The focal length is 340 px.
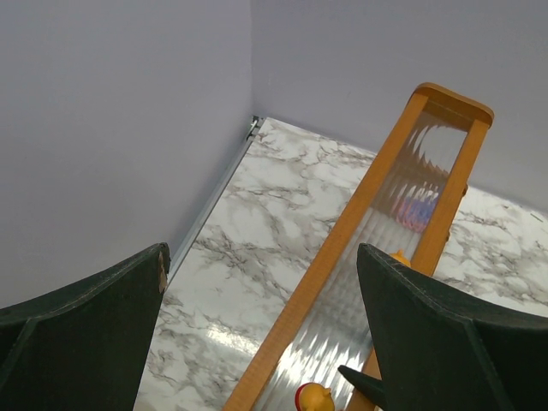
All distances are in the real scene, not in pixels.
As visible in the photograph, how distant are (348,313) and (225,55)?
0.483 metres

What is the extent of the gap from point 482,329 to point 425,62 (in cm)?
62.1

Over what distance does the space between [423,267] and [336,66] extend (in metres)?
0.456

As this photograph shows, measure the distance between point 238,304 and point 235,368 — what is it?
0.104 meters

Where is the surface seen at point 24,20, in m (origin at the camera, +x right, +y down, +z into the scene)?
(-0.194, -0.146, 0.257)

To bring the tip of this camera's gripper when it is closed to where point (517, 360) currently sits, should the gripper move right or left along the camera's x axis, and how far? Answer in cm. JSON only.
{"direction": "right", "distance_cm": 4.4}

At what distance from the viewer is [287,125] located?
80.6 cm

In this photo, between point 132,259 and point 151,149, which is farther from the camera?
point 151,149

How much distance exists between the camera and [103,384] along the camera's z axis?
0.094 m

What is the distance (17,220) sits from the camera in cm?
31.3

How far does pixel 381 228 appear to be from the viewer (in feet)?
1.178

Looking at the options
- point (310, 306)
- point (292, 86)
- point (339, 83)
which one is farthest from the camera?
point (292, 86)

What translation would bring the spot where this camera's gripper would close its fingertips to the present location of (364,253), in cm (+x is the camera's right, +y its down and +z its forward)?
(4.3, -0.1, -1.0)

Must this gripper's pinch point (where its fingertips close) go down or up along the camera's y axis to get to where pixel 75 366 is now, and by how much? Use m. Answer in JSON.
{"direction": "down", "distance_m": 0.020}

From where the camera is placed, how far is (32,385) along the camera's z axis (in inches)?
2.68

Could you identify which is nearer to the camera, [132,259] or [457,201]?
[132,259]

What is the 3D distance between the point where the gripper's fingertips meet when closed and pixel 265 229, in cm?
51.9

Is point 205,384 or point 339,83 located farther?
point 339,83

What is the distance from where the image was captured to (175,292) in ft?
1.962

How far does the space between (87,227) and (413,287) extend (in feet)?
1.357

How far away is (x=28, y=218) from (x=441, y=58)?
24.61 inches

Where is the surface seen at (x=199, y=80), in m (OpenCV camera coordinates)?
(-0.122, -0.208, 0.536)

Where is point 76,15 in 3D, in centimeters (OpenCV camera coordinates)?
(-17.7, -17.2, 29.5)

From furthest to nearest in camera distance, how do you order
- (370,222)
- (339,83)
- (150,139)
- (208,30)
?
(339,83), (208,30), (150,139), (370,222)

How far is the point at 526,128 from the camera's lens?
0.597m

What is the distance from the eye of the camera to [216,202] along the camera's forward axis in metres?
0.696

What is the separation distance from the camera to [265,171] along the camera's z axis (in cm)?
73.6
